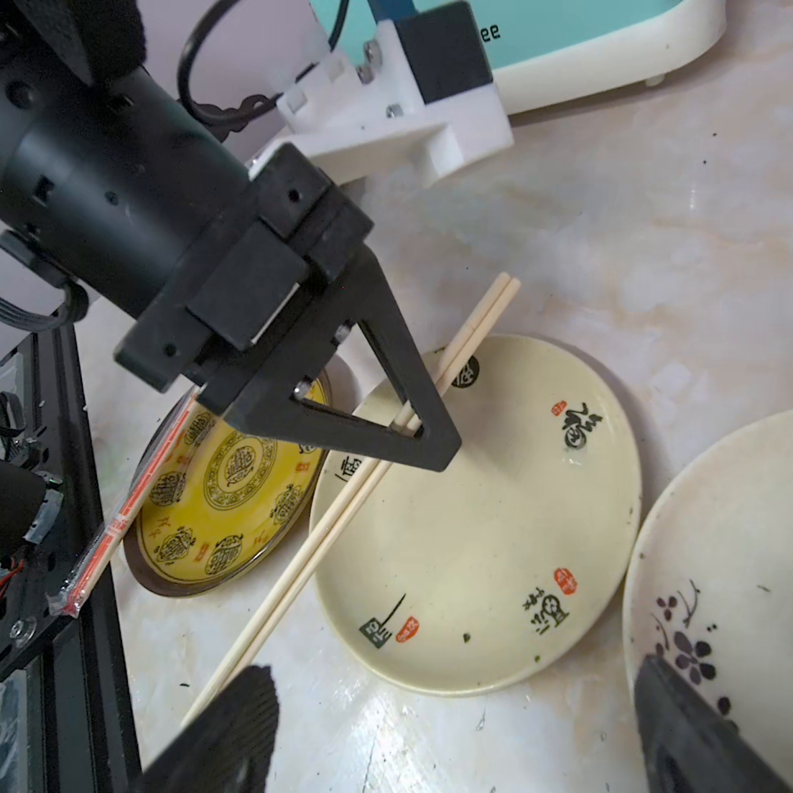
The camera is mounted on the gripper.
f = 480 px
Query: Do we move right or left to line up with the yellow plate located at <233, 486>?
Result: left
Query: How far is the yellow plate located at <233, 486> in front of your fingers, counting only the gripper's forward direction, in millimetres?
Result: 179
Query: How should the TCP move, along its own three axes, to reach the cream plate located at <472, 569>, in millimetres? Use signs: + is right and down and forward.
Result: [7, 60, 95]
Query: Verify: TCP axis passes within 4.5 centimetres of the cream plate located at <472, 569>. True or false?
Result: False
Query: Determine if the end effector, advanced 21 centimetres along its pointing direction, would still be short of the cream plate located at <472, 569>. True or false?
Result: False
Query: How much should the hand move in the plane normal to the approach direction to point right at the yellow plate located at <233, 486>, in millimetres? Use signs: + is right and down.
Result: [-135, 78]
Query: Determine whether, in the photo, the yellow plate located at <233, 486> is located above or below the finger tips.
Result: Above
